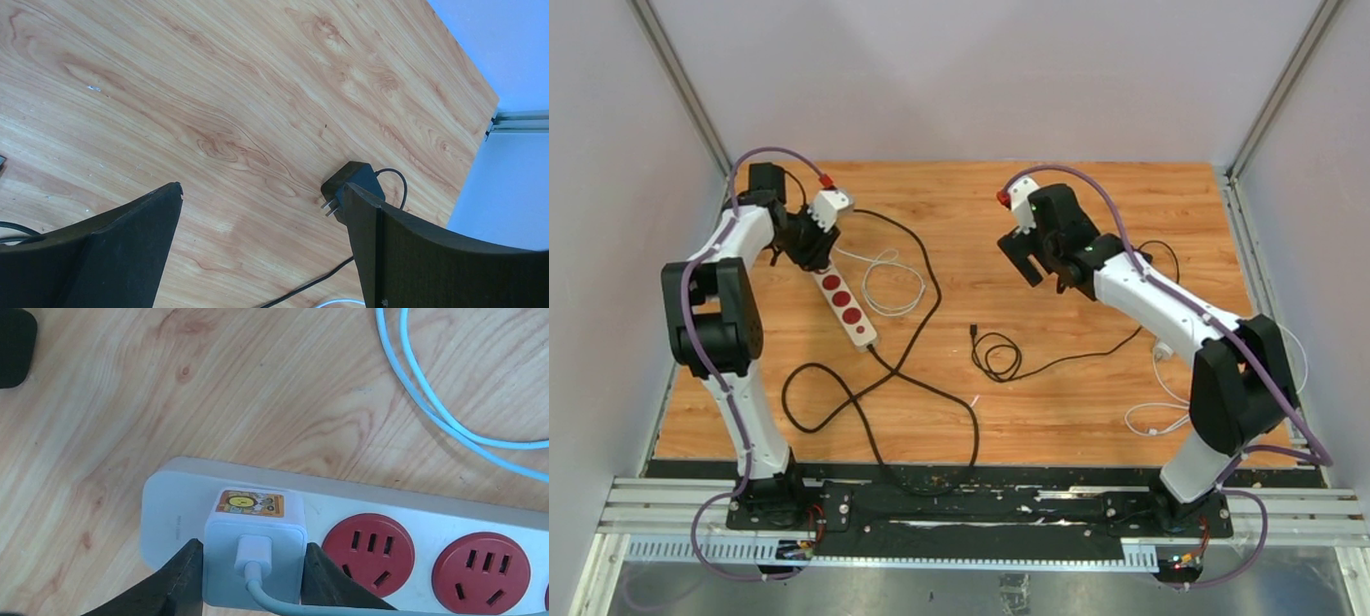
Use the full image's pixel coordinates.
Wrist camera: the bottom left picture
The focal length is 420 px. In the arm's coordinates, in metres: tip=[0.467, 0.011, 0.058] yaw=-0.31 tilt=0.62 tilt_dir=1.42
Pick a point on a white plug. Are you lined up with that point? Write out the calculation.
White plug: at (253, 533)
Going straight down, the gripper lands at: (255, 544)
Error right in the picture ~ 0.002 m
Error up in the picture ~ 0.011 m
Picture right, in the arm's axes = (cos(yaw), sin(yaw)) = (cos(-0.31), sin(-0.31)) = (0.952, -0.305)
Picture up, in the arm's axes = (-sin(yaw), cos(yaw)) = (0.305, 0.952)
Move = error right * picture right + error up * picture up = 0.002 * (0.952, -0.305) + 0.011 * (0.305, 0.952) = (0.005, 0.010) m
New position = tip + move = (0.467, 0.011) + (0.005, 0.010) = (0.472, 0.021) m
Distance to move = sqrt(0.005**2 + 0.010**2) = 0.011 m
Lined up (within 0.02 m)? 0.011 < 0.02, so yes
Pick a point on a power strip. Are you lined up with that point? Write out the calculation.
Power strip: at (173, 510)
Going straight down, the gripper lands at: (255, 544)
Error right in the picture ~ -0.035 m
Error up in the picture ~ 0.005 m
Picture right, in the arm's axes = (cos(yaw), sin(yaw)) = (cos(-0.31), sin(-0.31)) = (0.952, -0.305)
Picture up, in the arm's axes = (-sin(yaw), cos(yaw)) = (0.305, 0.952)
Move = error right * picture right + error up * picture up = -0.035 * (0.952, -0.305) + 0.005 * (0.305, 0.952) = (-0.032, 0.015) m
New position = tip + move = (0.467, 0.011) + (-0.032, 0.015) = (0.435, 0.026) m
Distance to move = sqrt((-0.032)**2 + 0.015**2) = 0.035 m
Lined up (within 0.02 m)? 0.035 >= 0.02, so no
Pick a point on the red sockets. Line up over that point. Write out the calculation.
Red sockets: at (479, 571)
Going straight down, the gripper lands at: (255, 544)
Error right in the picture ~ 0.086 m
Error up in the picture ~ -0.013 m
Picture right, in the arm's axes = (cos(yaw), sin(yaw)) = (cos(-0.31), sin(-0.31)) = (0.952, -0.305)
Picture up, in the arm's axes = (-sin(yaw), cos(yaw)) = (0.305, 0.952)
Move = error right * picture right + error up * picture up = 0.086 * (0.952, -0.305) + (-0.013) * (0.305, 0.952) = (0.078, -0.039) m
New position = tip + move = (0.467, 0.011) + (0.078, -0.039) = (0.545, -0.028) m
Distance to move = sqrt(0.078**2 + (-0.039)**2) = 0.087 m
Lined up already (within 0.02 m)? 0.087 >= 0.02, so no
